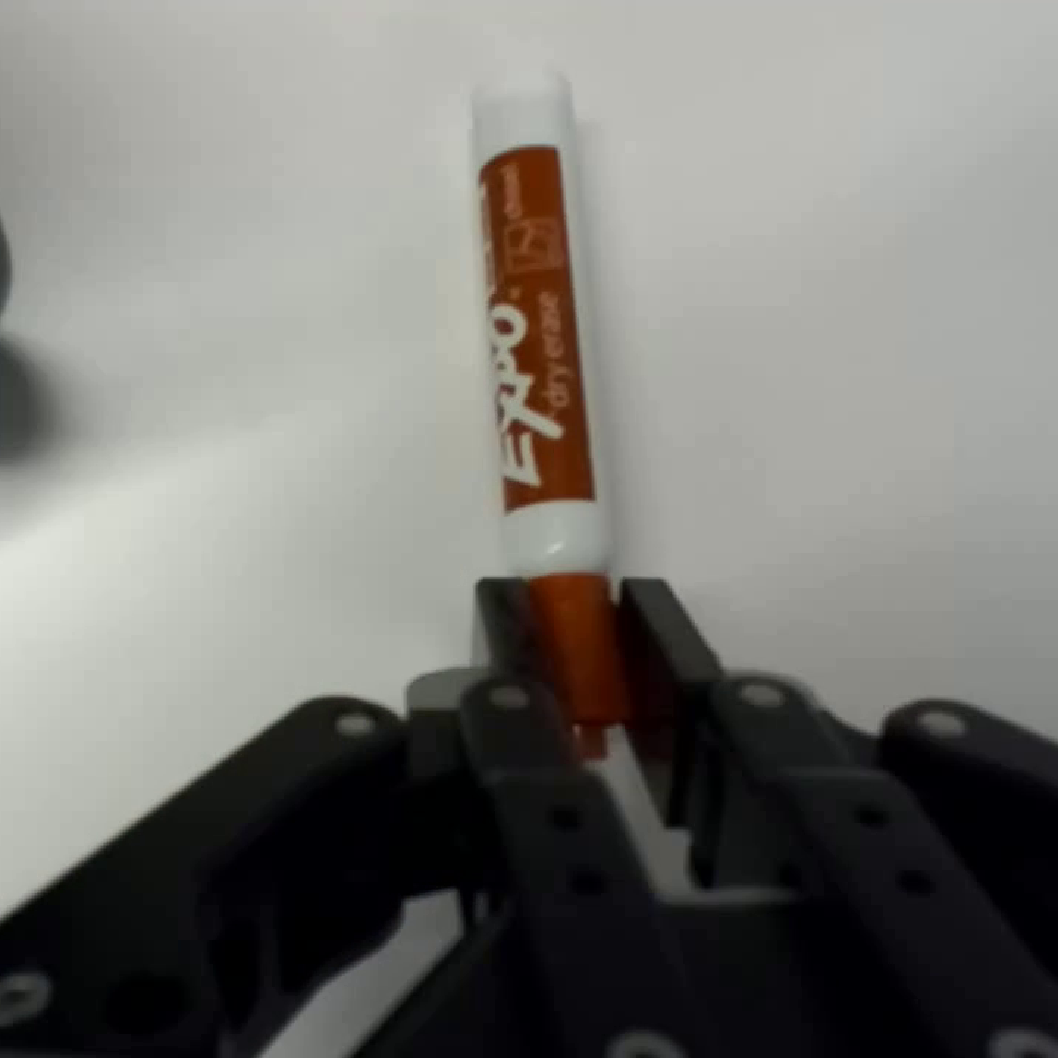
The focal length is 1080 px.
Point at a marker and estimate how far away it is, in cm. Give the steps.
Pixel: (559, 538)
Opposite edges: (497, 421), (590, 412)
Span in pixels = √((590 − 497)² + (421 − 412)²) = 93 px
True span ≈ 1.6 cm
Distance from the camera = focal length × true span ÷ span in pixels = 1080 × 1.6 ÷ 93 = 18.6 cm
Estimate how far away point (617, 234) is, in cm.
20.9
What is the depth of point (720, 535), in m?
0.201
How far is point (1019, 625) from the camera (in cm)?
20.9
